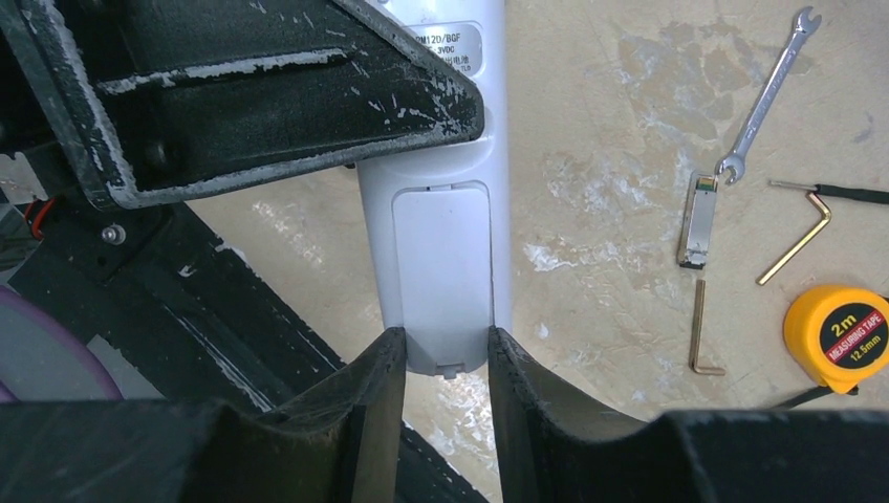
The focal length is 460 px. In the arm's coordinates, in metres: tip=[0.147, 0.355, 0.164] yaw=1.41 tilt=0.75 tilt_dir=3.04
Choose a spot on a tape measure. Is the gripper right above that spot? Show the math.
Tape measure: at (835, 322)
Spot straight below the gripper: (447, 338)
Gap right in the picture ≈ 0.222 m
Gap up in the picture ≈ -0.019 m, after correcting for the viewing angle (in raw pixels, the point is above the landing spot)
Picture right, in the arm's axes = (cos(yaw), sin(yaw)) = (cos(1.41), sin(1.41)) = (0.160, 0.987)
Picture up, in the arm's axes = (-sin(yaw), cos(yaw)) = (-0.987, 0.160)
Move = gap right × picture right + gap up × picture up = 0.222 × (0.160, 0.987) + (-0.019) × (-0.987, 0.160) = (0.054, 0.216) m
Goal = tip + move = (0.147, 0.355) + (0.054, 0.216) = (0.201, 0.571) m
Distance to move = √(0.054² + 0.216²) = 0.223 m
Lined up (within 0.02 m)? 0.223 ≥ 0.02, so no
